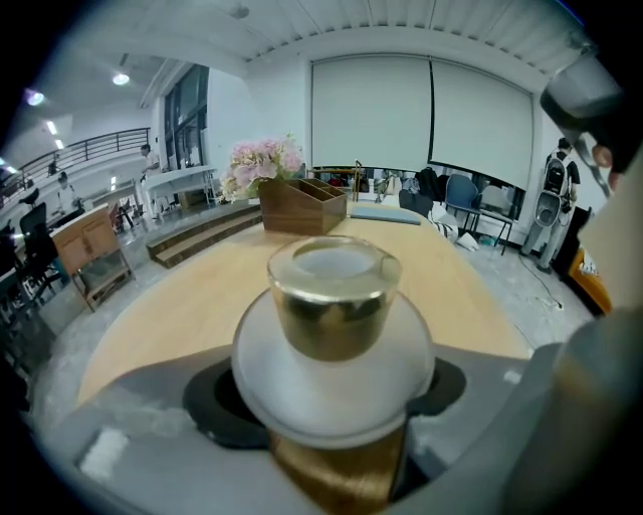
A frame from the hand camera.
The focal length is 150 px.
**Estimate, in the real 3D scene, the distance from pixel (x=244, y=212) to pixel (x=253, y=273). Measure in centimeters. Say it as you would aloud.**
two hundred thirty-one centimetres

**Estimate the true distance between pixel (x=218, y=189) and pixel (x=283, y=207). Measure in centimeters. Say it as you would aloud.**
three hundred twelve centimetres

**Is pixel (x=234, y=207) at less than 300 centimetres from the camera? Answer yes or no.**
yes

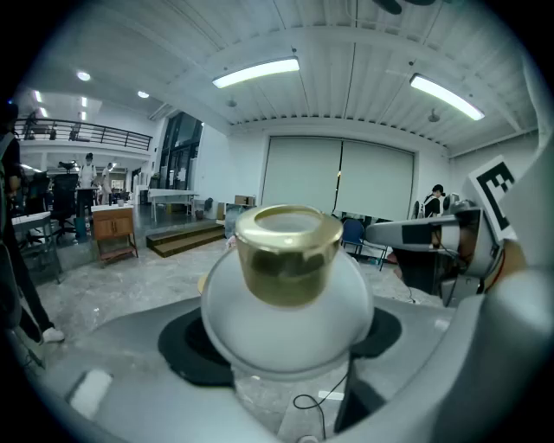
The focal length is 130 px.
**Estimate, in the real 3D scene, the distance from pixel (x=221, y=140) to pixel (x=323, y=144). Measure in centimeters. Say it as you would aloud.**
two hundred sixty-four centimetres

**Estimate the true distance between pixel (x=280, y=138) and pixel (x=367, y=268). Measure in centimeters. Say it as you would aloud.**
three hundred twenty-nine centimetres

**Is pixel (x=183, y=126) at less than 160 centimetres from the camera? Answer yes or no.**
no

